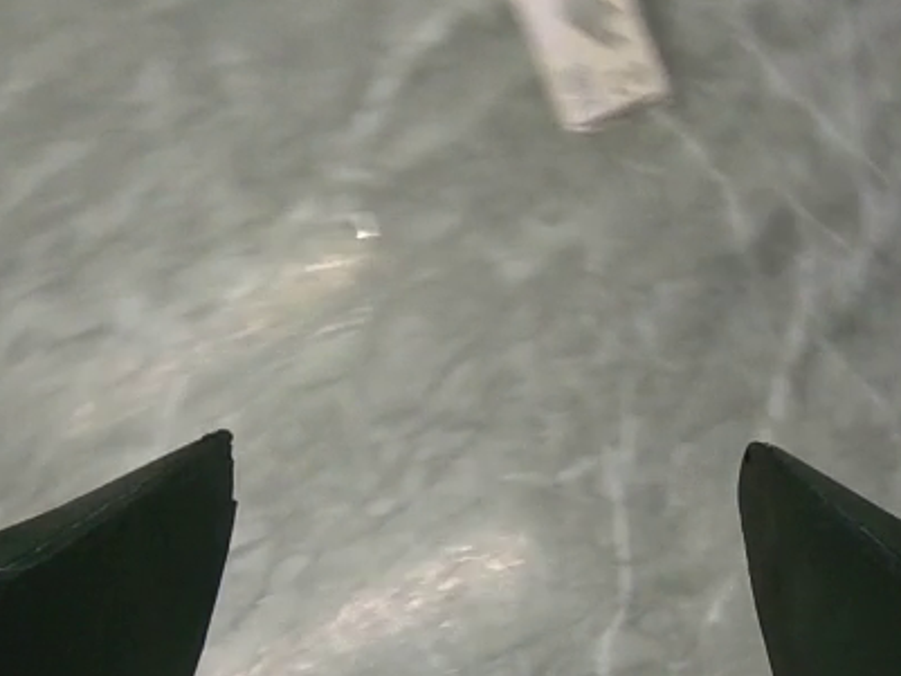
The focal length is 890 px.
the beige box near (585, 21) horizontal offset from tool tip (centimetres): right 2.4
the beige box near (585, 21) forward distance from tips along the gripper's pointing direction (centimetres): 15.7
